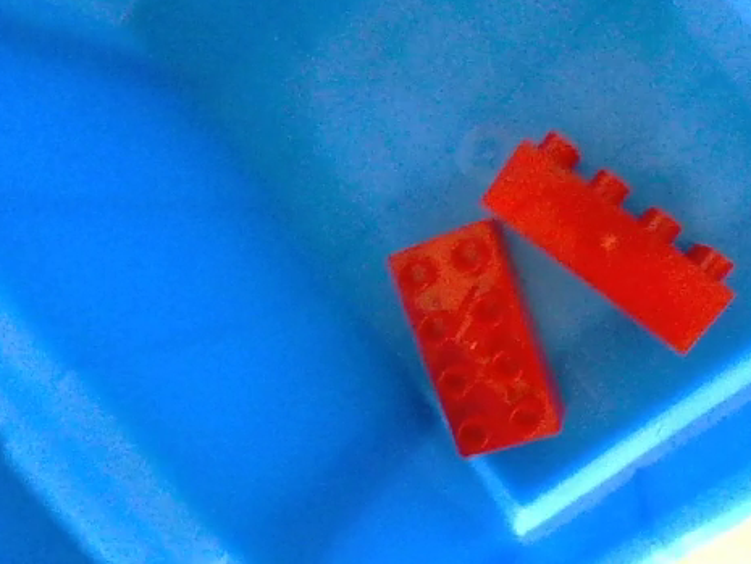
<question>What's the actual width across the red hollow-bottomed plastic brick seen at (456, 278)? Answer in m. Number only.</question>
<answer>0.032</answer>
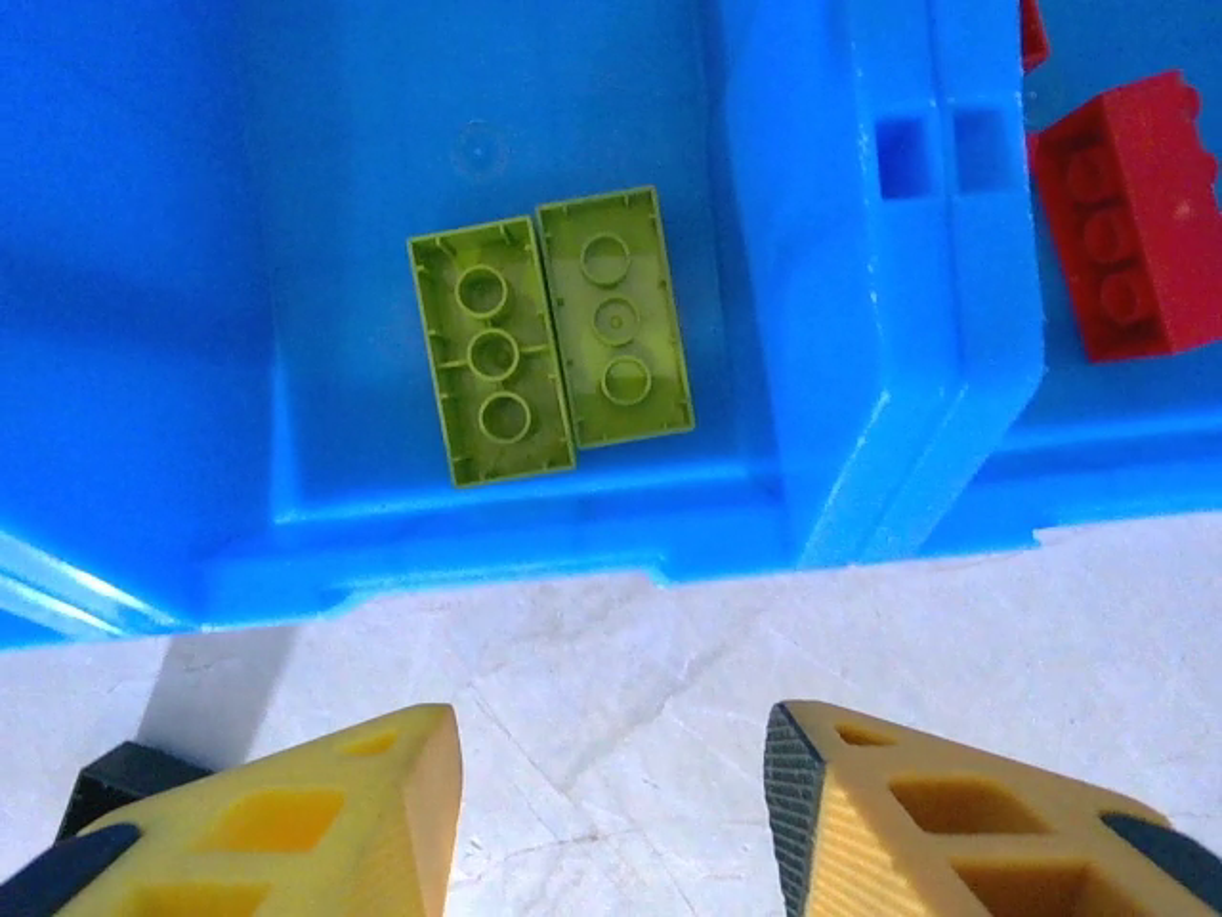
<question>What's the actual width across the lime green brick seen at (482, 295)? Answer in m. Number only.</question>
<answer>0.032</answer>
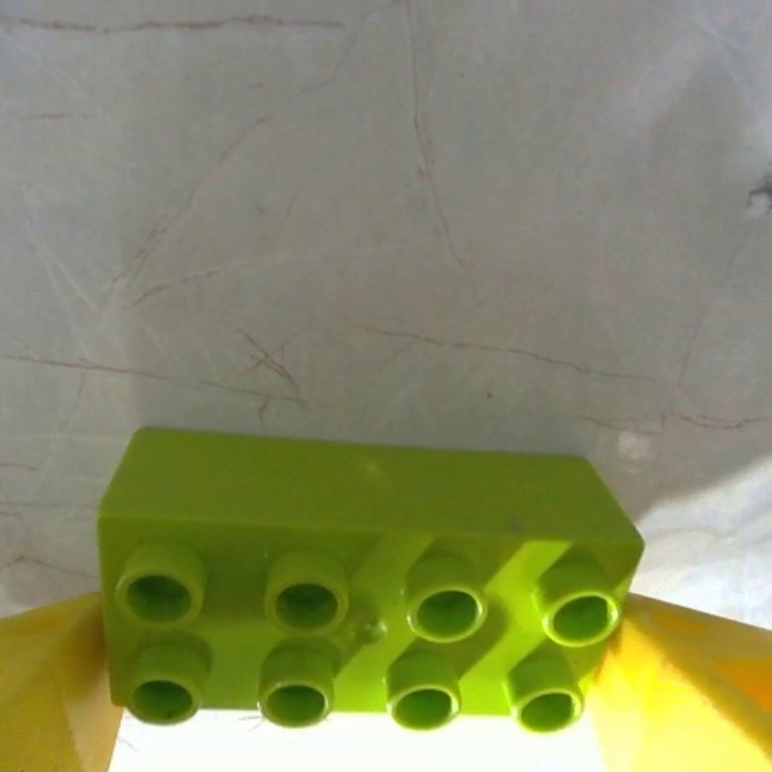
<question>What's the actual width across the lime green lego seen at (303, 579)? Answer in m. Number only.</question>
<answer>0.035</answer>
